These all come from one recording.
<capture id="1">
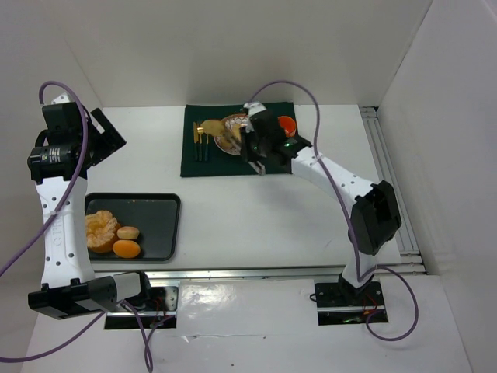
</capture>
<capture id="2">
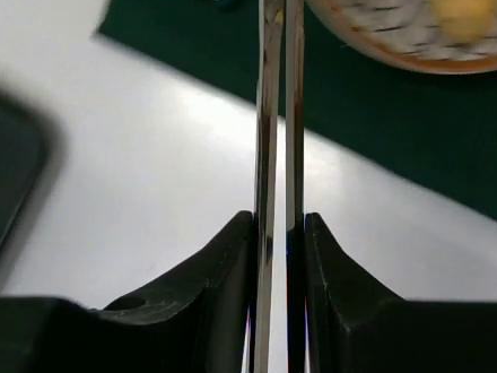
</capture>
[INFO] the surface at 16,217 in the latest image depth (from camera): 39.7 centimetres
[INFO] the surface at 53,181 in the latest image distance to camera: 39.0 centimetres
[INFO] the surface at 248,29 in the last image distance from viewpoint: 33.2 centimetres
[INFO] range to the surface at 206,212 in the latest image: 35.1 centimetres
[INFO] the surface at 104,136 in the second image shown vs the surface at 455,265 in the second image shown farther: The surface at 104,136 in the second image shown
